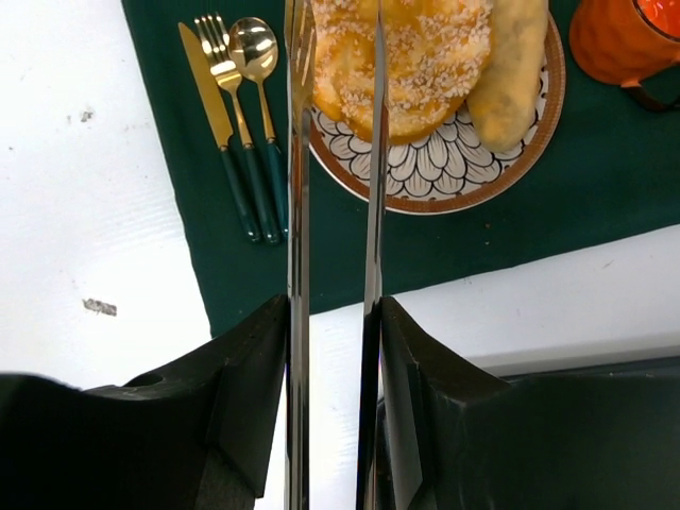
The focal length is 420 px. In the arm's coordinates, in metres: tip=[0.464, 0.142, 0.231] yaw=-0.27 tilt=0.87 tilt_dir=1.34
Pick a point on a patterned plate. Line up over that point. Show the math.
Patterned plate: pixel (446, 170)
Going straight down, the gripper lands at: (356, 274)
Offset right in the image ≈ 0.073 m
Offset up in the image ≈ 0.085 m
Image right, in the arm's axes = (cos(yaw), sin(yaw)) = (cos(-0.27), sin(-0.27)) = (0.964, -0.267)
Image up, in the arm's axes = (-sin(yaw), cos(yaw)) = (0.267, 0.964)
Move = offset right · image right + offset up · image up = 0.073 · (0.964, -0.267) + 0.085 · (0.267, 0.964) = (0.093, 0.062) m
Target = tip + move = (0.464, 0.142) + (0.093, 0.062) = (0.557, 0.204) m
Distance to move = √(0.093² + 0.062²) = 0.112 m
Lined up before the move (within 0.02 m)? 0.112 ≥ 0.02, so no
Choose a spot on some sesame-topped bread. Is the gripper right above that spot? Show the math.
Sesame-topped bread: pixel (425, 53)
Going straight down, the gripper lands at: (356, 274)
Offset right in the image ≈ 0.045 m
Offset up in the image ≈ 0.136 m
Image right, in the arm's axes = (cos(yaw), sin(yaw)) = (cos(-0.27), sin(-0.27)) = (0.964, -0.267)
Image up, in the arm's axes = (-sin(yaw), cos(yaw)) = (0.267, 0.964)
Move = offset right · image right + offset up · image up = 0.045 · (0.964, -0.267) + 0.136 · (0.267, 0.964) = (0.080, 0.119) m
Target = tip + move = (0.464, 0.142) + (0.080, 0.119) = (0.544, 0.261) m
Distance to move = √(0.080² + 0.119²) = 0.143 m
Lined up (within 0.02 m)? 0.143 ≥ 0.02, so no
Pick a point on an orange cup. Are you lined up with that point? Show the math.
Orange cup: pixel (627, 37)
Going straight down, the gripper lands at: (356, 274)
Offset right in the image ≈ 0.188 m
Offset up in the image ≈ 0.165 m
Image right, in the arm's axes = (cos(yaw), sin(yaw)) = (cos(-0.27), sin(-0.27)) = (0.964, -0.267)
Image up, in the arm's axes = (-sin(yaw), cos(yaw)) = (0.267, 0.964)
Move = offset right · image right + offset up · image up = 0.188 · (0.964, -0.267) + 0.165 · (0.267, 0.964) = (0.225, 0.109) m
Target = tip + move = (0.464, 0.142) + (0.225, 0.109) = (0.689, 0.251) m
Distance to move = √(0.225² + 0.109²) = 0.250 m
Lined up (within 0.02 m)? 0.250 ≥ 0.02, so no
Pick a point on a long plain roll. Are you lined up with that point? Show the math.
Long plain roll: pixel (510, 64)
Going straight down, the gripper lands at: (356, 274)
Offset right in the image ≈ 0.107 m
Offset up in the image ≈ 0.146 m
Image right, in the arm's axes = (cos(yaw), sin(yaw)) = (cos(-0.27), sin(-0.27)) = (0.964, -0.267)
Image up, in the arm's axes = (-sin(yaw), cos(yaw)) = (0.267, 0.964)
Move = offset right · image right + offset up · image up = 0.107 · (0.964, -0.267) + 0.146 · (0.267, 0.964) = (0.142, 0.112) m
Target = tip + move = (0.464, 0.142) + (0.142, 0.112) = (0.606, 0.254) m
Distance to move = √(0.142² + 0.112²) = 0.181 m
Lined up (within 0.02 m)? 0.181 ≥ 0.02, so no
